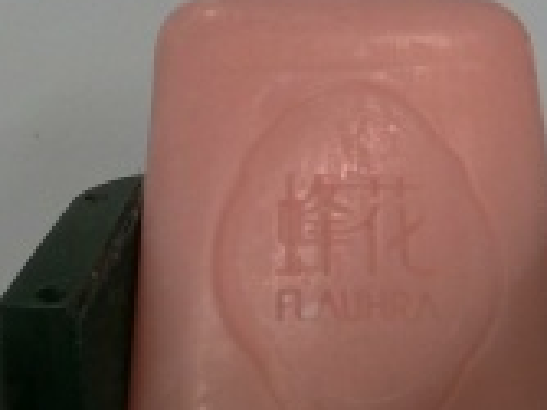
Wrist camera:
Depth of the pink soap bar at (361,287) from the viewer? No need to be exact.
Approximately 8 cm.
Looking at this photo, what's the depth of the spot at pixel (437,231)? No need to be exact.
Approximately 8 cm.
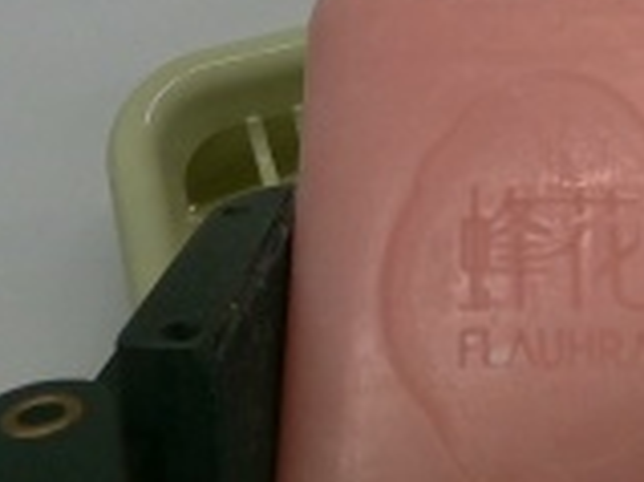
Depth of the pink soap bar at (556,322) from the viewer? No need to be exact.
Approximately 7 cm.
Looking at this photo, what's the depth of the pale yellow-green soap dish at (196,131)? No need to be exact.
Approximately 16 cm.
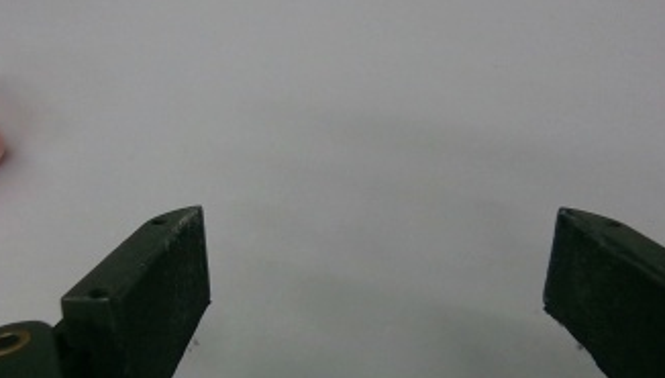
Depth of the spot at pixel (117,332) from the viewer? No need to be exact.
Approximately 6 cm.
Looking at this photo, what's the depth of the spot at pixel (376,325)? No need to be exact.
Approximately 12 cm.
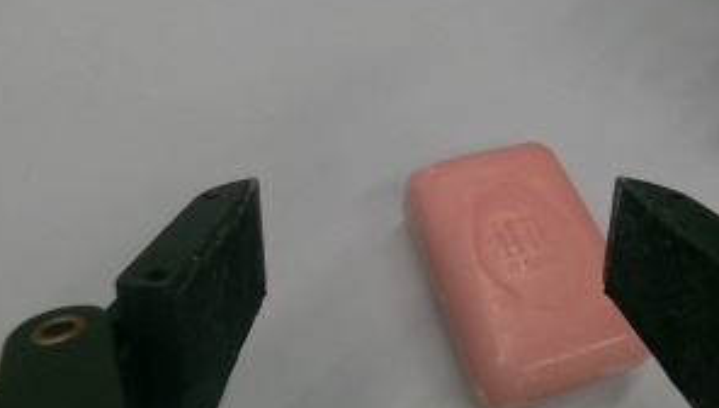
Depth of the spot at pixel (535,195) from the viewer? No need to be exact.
Approximately 16 cm.
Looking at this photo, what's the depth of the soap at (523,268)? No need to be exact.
Approximately 15 cm.
